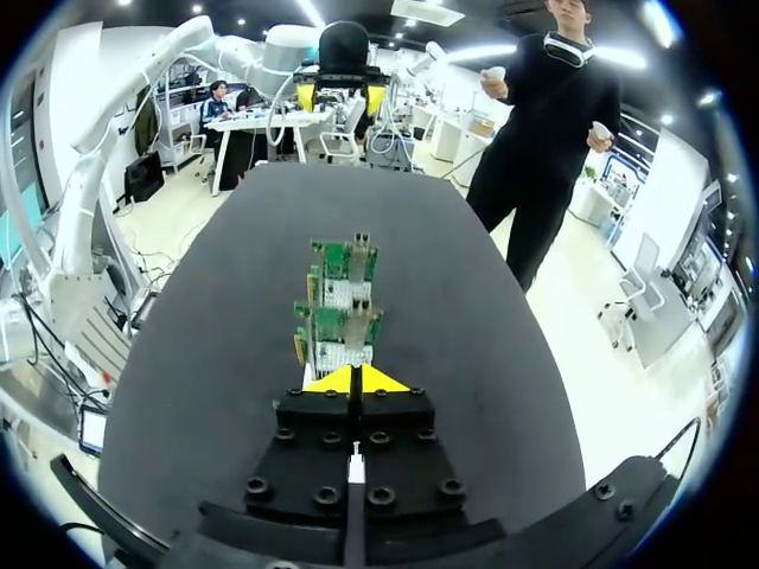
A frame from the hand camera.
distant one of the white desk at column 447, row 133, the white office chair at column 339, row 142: The white desk.
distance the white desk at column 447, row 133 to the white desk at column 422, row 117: 168 cm.
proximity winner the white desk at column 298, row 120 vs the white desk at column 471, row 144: The white desk at column 298, row 120.
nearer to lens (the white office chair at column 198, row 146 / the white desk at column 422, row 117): The white office chair.
